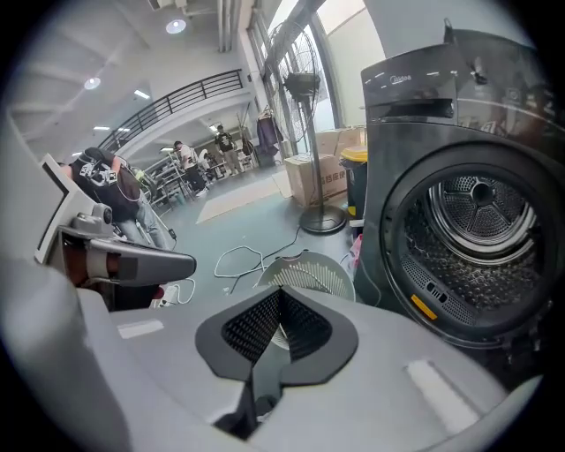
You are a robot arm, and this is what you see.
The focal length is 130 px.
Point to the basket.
(304, 272)
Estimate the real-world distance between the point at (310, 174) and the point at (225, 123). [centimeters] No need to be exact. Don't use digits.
five hundred one centimetres
